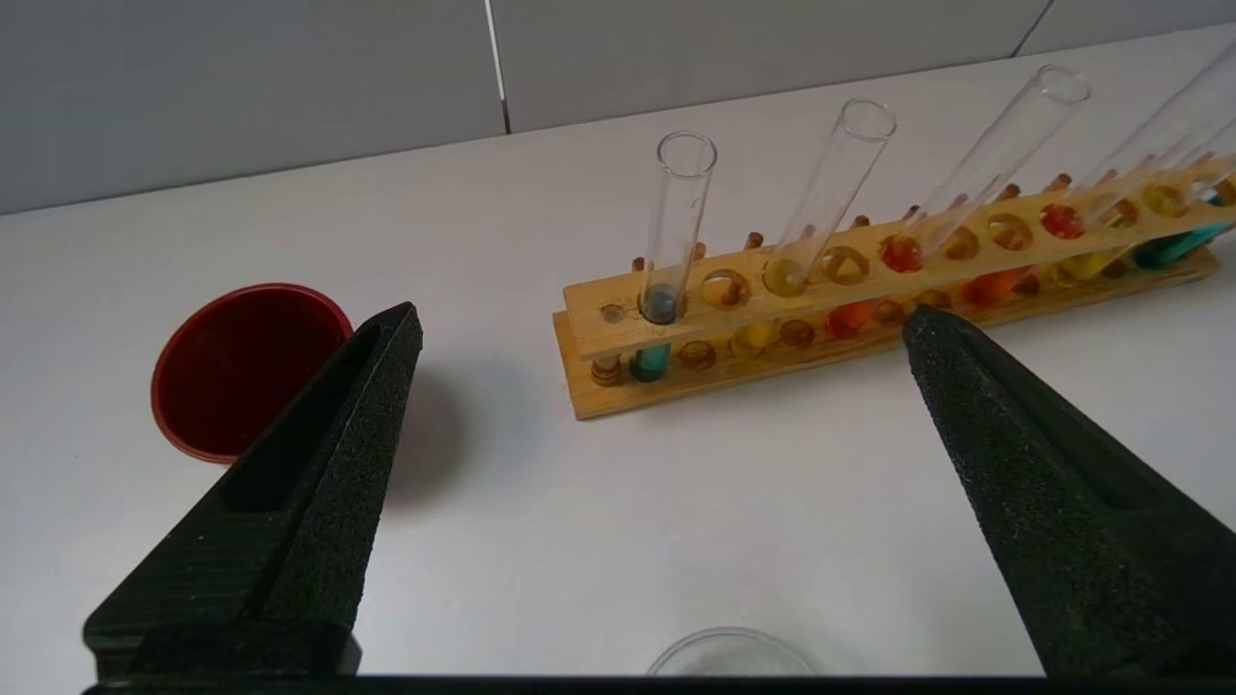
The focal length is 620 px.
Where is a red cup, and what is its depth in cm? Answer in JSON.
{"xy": [259, 339], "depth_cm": 29.4}
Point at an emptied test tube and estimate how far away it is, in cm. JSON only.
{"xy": [684, 151], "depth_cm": 19.8}
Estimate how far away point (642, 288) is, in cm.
26.9
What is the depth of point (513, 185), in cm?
42.4
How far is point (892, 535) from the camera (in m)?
0.33
